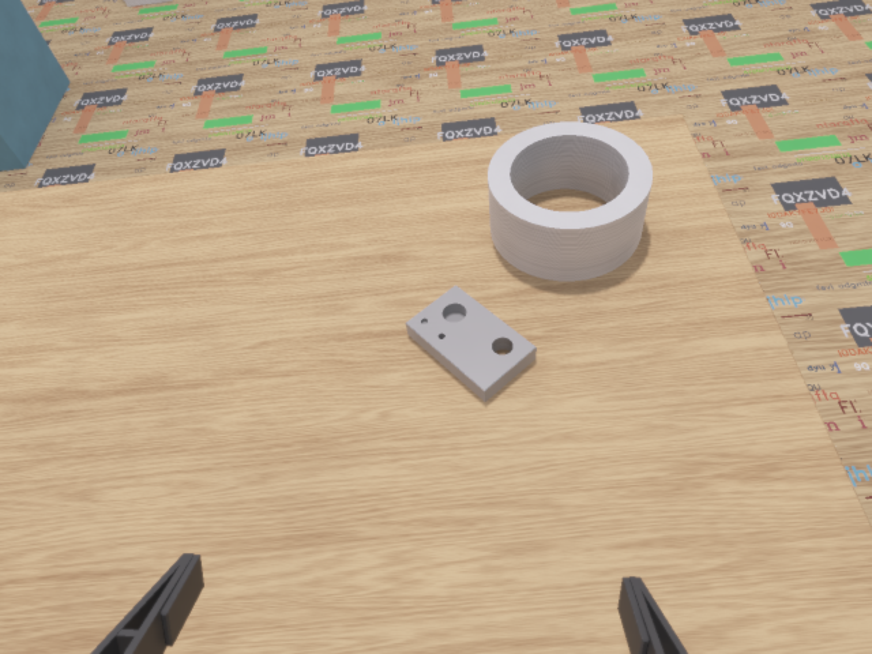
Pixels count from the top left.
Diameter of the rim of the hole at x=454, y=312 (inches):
0.6
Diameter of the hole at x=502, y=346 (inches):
0.5
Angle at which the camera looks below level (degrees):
52
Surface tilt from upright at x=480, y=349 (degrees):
90
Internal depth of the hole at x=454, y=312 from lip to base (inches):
0.3
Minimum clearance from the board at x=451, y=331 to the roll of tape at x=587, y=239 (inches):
1.8
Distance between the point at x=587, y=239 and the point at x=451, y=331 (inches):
4.0
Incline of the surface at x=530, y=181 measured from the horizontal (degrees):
90
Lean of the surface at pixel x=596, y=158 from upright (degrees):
0
